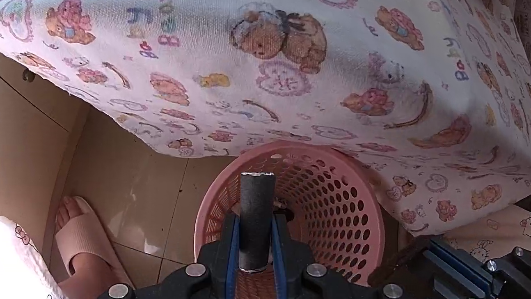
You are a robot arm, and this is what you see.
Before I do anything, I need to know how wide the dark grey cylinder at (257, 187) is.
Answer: 1.5 cm
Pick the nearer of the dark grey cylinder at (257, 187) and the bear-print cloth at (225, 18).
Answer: the bear-print cloth
